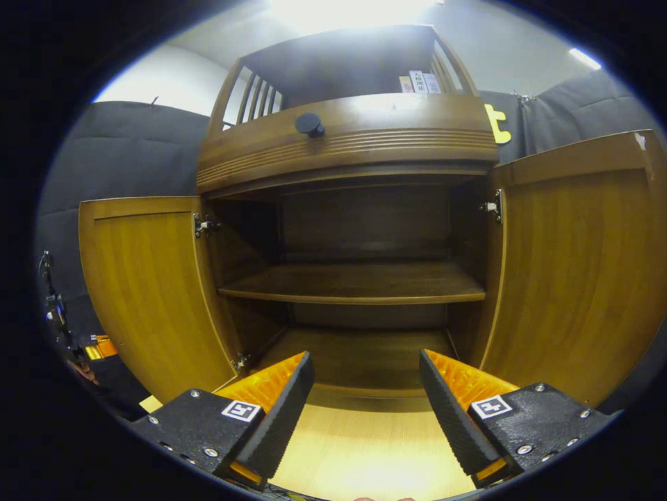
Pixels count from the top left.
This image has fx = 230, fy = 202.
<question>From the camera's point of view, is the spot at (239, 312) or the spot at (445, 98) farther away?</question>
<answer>The spot at (239, 312)</answer>
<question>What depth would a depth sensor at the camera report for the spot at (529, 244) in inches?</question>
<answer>7.4in</answer>
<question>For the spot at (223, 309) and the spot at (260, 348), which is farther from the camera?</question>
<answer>The spot at (260, 348)</answer>
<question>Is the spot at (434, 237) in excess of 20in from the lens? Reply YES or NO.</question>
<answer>YES</answer>
